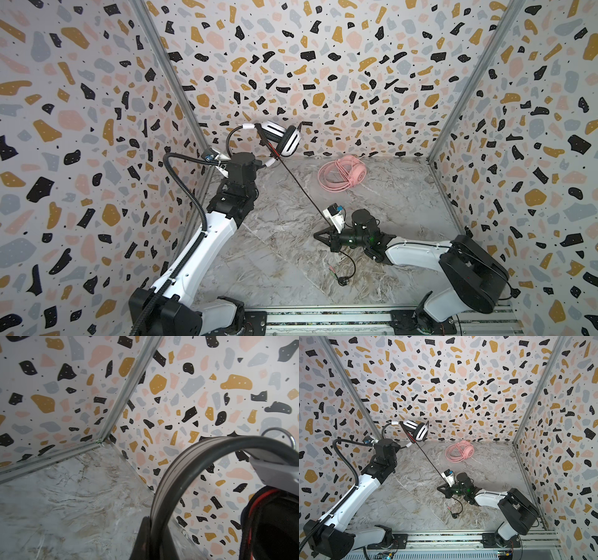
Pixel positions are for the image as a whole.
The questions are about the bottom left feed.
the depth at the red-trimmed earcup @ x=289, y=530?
Around 9 centimetres.
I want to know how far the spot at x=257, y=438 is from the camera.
Around 7 centimetres.
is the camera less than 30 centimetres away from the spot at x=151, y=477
No.
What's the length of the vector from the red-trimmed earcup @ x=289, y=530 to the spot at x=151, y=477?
Around 51 centimetres.
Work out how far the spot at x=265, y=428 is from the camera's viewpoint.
Around 34 centimetres.
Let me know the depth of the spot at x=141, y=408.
Around 51 centimetres.
